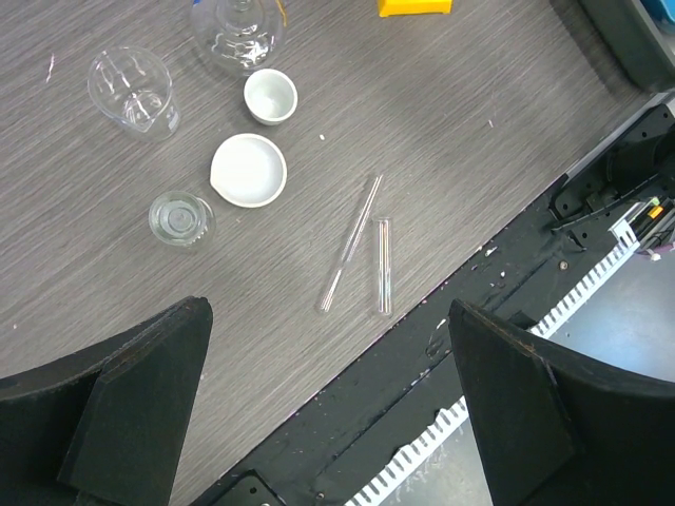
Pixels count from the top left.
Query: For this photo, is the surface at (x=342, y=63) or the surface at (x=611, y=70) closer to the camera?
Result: The surface at (x=342, y=63)
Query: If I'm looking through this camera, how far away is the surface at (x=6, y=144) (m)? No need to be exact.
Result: Approx. 0.34 metres
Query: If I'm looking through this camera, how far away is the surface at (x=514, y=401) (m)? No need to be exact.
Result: Approx. 0.10 metres
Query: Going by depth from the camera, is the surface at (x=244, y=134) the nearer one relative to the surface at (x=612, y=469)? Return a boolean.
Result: False
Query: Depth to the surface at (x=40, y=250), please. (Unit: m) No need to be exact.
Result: Approx. 0.35 metres
